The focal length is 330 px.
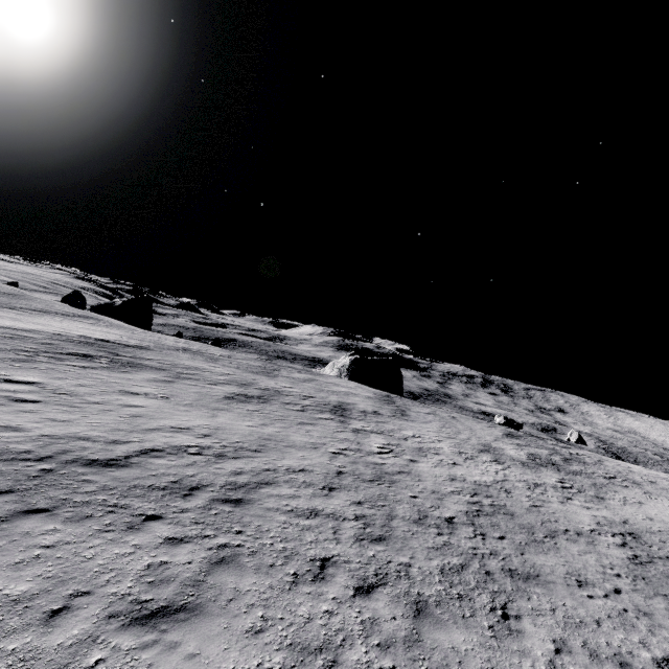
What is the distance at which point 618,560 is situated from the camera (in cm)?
1147

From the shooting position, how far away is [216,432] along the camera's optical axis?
14.9m

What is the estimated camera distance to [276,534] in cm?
825

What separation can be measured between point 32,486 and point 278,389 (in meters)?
22.1

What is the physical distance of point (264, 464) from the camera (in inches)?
491

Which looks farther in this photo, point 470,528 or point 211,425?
point 211,425

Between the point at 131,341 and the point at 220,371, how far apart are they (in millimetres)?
12507

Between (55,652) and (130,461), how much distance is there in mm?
6328

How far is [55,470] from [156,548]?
4.19 m

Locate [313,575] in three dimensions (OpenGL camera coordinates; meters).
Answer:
(-0.45, -5.11, -7.09)

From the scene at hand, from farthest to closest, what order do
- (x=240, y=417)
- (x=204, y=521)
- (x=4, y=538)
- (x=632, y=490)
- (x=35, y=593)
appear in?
(x=632, y=490), (x=240, y=417), (x=204, y=521), (x=4, y=538), (x=35, y=593)

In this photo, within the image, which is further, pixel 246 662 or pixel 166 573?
pixel 166 573

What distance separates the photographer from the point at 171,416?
612 inches

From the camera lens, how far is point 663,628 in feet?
26.9

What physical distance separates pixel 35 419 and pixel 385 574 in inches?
491

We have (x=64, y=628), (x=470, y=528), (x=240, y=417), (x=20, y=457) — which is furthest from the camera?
(x=240, y=417)

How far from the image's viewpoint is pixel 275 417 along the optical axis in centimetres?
2008

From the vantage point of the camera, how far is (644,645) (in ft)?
24.3

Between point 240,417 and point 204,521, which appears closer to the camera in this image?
point 204,521

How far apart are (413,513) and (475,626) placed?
458 centimetres

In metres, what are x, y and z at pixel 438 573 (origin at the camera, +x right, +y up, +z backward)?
(2.57, -5.90, -8.26)

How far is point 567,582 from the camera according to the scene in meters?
9.27

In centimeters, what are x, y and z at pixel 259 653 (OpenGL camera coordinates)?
(-113, -484, -507)
